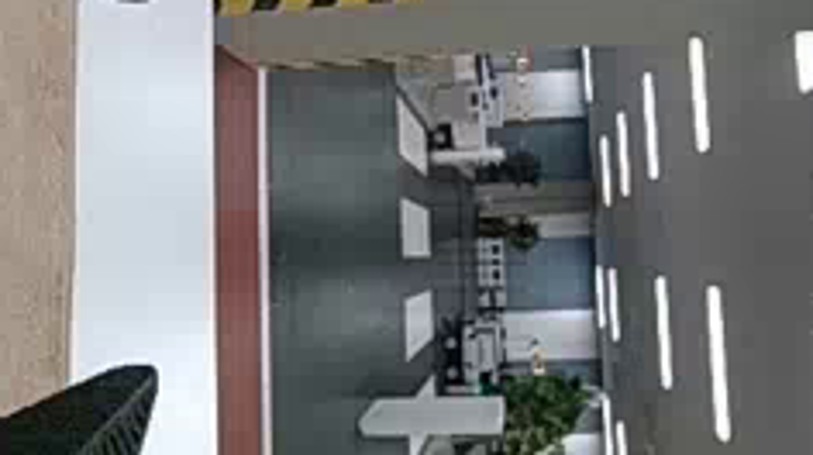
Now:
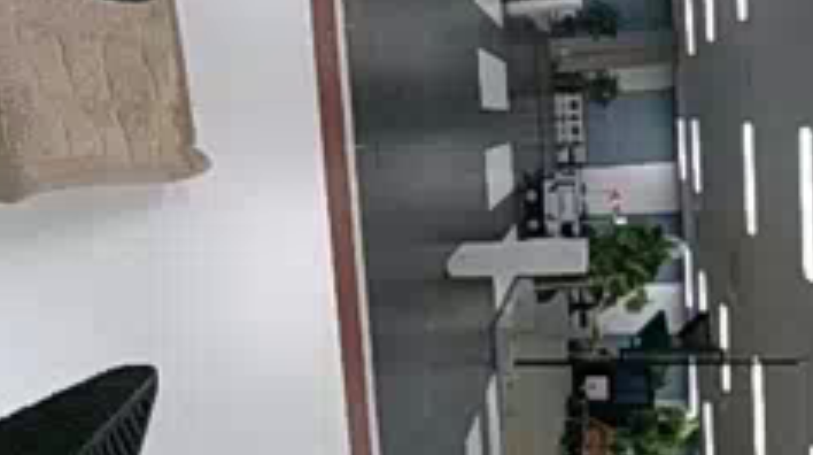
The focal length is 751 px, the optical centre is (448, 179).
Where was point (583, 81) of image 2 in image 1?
[505, 226]
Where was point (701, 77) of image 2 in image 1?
[617, 229]
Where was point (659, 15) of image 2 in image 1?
[579, 166]
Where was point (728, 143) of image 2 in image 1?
[644, 294]
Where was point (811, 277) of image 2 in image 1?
[723, 436]
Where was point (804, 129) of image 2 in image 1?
[712, 288]
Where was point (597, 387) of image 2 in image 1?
out of view
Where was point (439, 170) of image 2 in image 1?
[356, 322]
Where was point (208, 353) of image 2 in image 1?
out of view
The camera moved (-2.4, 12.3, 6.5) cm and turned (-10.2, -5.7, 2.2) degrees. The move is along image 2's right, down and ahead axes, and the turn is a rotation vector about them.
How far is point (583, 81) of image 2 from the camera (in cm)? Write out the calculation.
Same point in image 1: (505, 226)
Lens distortion: small
Without the rotation = (505, 226) rotated by (10.2, 5.7, -2.2) degrees = (581, 88)
Shift in y = 88 − 81 = 7 px, too small to triangulate
Depth by eye ≈ 941.2 cm
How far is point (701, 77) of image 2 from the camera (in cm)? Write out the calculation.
Same point in image 1: (617, 229)
Lens distortion: small
Without the rotation = (617, 229) rotated by (10.2, 5.7, -2.2) degrees = (698, 86)
Shift in y = 86 − 77 = 9 px, too small to triangulate
Depth by eye ≈ 886.6 cm
